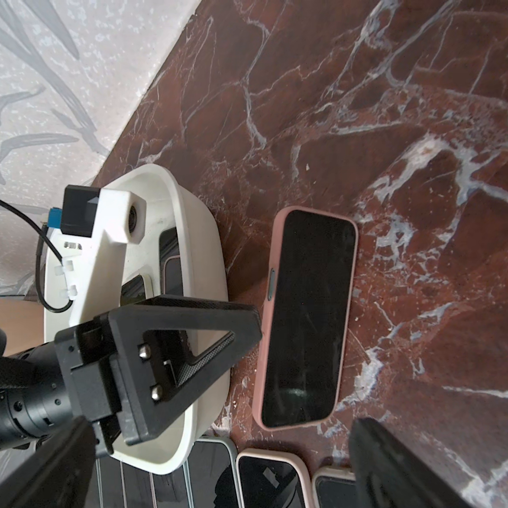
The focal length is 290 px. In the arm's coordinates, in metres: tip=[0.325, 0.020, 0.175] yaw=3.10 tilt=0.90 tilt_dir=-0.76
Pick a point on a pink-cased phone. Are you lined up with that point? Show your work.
Pink-cased phone: pixel (278, 230)
Where the gripper would land, going straight down: (379, 349)
Gap right in the picture ≈ -0.049 m
Gap up in the picture ≈ 0.082 m
Picture right, in the arm's axes = (cos(yaw), sin(yaw)) = (cos(3.10), sin(3.10)) = (-0.999, 0.042)
Picture up, in the arm's axes = (-sin(yaw), cos(yaw)) = (-0.042, -0.999)
Move = gap right · picture right + gap up · picture up = -0.049 · (-0.999, 0.042) + 0.082 · (-0.042, -0.999) = (0.046, -0.084) m
Target = tip + move = (0.325, 0.020) + (0.046, -0.084) = (0.371, -0.064) m
Length of the move = √(0.046² + (-0.084)²) = 0.096 m
Lined up (within 0.02 m)? 0.096 ≥ 0.02, so no
